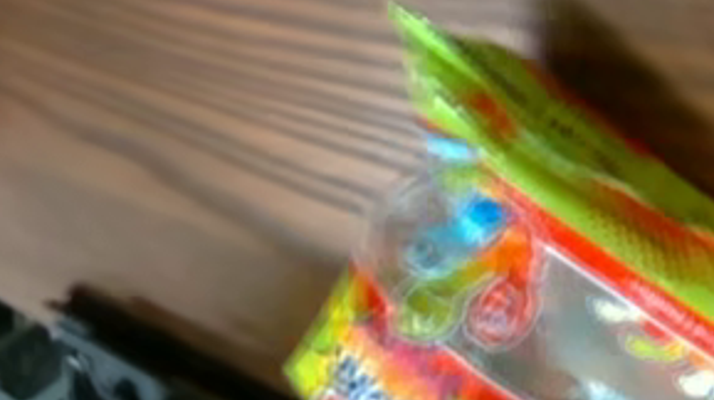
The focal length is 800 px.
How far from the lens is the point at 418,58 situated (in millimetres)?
178

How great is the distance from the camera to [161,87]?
31.1 cm

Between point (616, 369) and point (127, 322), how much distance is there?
328mm

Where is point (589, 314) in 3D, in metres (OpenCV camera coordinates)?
(0.053, 0.026, 0.178)

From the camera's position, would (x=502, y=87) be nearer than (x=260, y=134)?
Yes

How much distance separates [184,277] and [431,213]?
19.7cm

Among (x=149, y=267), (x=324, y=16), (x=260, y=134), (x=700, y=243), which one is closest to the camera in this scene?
(x=700, y=243)

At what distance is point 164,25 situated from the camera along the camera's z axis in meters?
0.29

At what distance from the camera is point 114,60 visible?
32.3 cm

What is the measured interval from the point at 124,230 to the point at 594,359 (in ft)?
0.88

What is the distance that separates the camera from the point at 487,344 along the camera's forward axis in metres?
0.21

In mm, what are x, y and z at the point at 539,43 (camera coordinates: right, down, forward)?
(44, -37, 191)

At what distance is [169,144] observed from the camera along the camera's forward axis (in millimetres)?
327

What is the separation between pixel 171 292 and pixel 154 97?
113mm

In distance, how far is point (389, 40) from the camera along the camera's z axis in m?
0.22

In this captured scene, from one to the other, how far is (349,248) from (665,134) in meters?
0.13

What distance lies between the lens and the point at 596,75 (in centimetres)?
18.5

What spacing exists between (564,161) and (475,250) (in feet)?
0.14

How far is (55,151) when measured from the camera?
40.1cm

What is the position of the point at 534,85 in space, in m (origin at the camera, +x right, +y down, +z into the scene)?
(0.041, -0.026, 0.183)

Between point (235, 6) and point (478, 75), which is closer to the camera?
point (478, 75)

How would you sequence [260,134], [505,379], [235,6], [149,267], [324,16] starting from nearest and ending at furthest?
[505,379] < [324,16] < [235,6] < [260,134] < [149,267]
